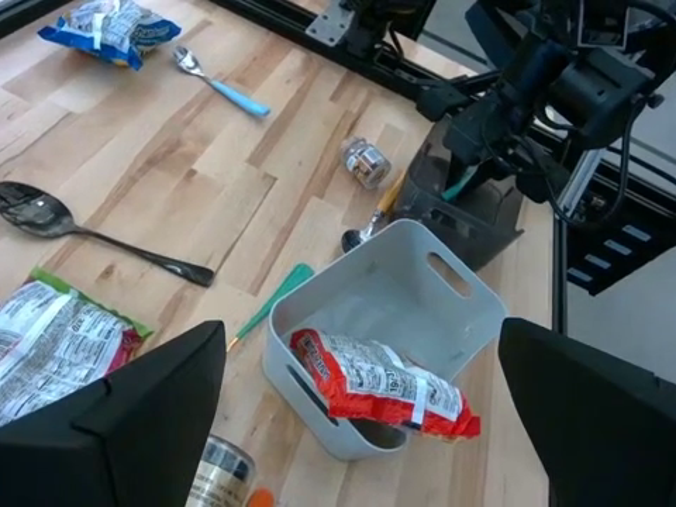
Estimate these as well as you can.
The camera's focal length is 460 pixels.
If this photo were flipped top-to-bottom, which side of the red ramen packet at x=376, y=387 would the black spoon at x=34, y=211 be on: left or right?
left

A crop window is centered on the red ramen packet at x=376, y=387. To re-center it on the black spoon at x=34, y=211, which way should it slide, left or right?
left

